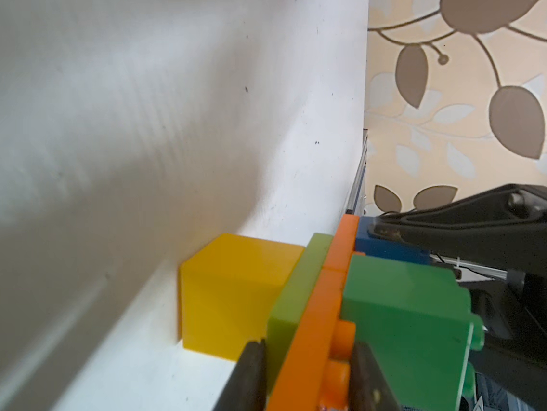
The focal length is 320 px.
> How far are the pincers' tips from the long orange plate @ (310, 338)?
Close to 2.0 cm.
